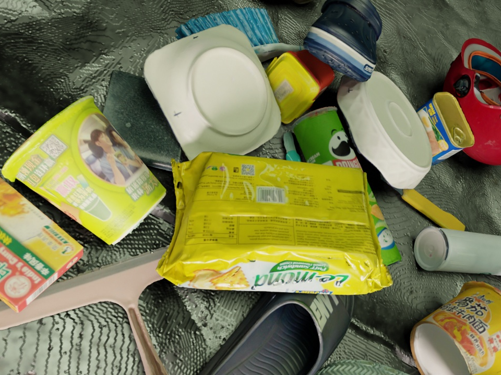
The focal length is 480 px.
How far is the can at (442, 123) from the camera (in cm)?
81.0
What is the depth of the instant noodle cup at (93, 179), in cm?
48.4
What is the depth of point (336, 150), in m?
0.627
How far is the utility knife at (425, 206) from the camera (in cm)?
77.4
